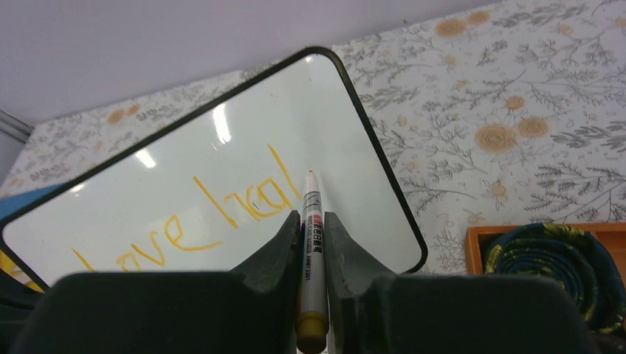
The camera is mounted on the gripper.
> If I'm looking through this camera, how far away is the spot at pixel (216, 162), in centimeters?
24
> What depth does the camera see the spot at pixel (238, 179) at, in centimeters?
25
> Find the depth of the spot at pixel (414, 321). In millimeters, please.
32
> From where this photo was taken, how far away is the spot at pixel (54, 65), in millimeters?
567
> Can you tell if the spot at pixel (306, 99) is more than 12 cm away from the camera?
Yes
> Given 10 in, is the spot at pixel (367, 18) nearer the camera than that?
No
